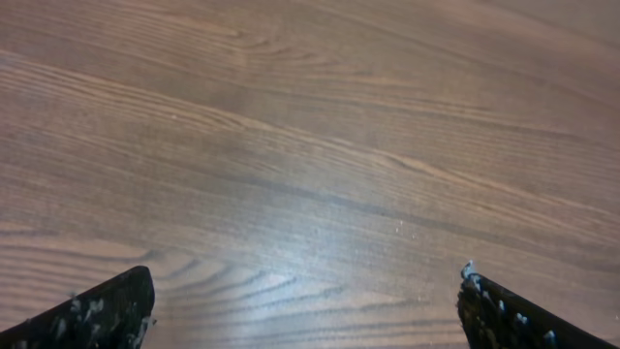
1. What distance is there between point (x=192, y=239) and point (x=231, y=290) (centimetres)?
It comes to 5.9 cm.
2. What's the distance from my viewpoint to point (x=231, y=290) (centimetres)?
I'd say 28.6 cm.
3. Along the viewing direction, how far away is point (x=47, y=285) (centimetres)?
About 25.4 cm from the camera.
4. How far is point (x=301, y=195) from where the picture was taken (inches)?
The depth is 13.3 in.
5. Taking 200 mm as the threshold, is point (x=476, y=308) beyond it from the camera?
No.
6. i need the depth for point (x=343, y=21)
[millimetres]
Close to 459 mm.
